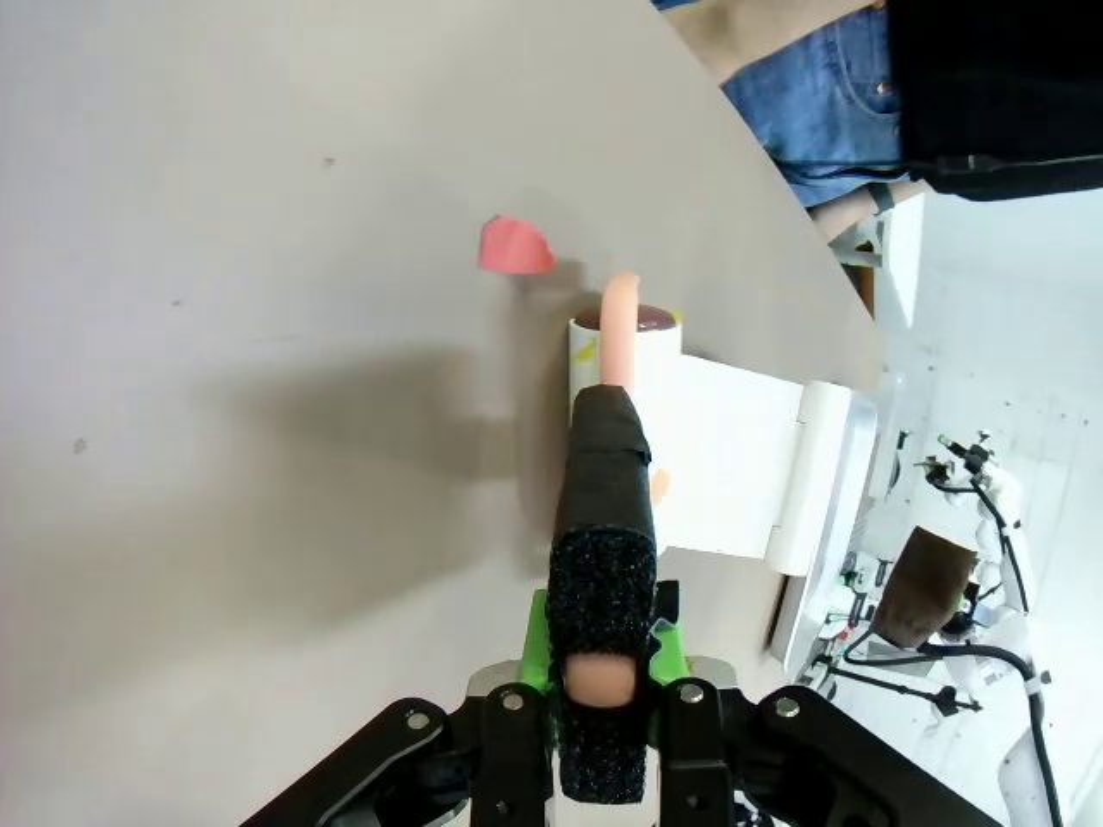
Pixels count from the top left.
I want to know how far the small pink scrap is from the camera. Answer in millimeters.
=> 218 mm.
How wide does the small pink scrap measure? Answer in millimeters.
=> 20 mm.
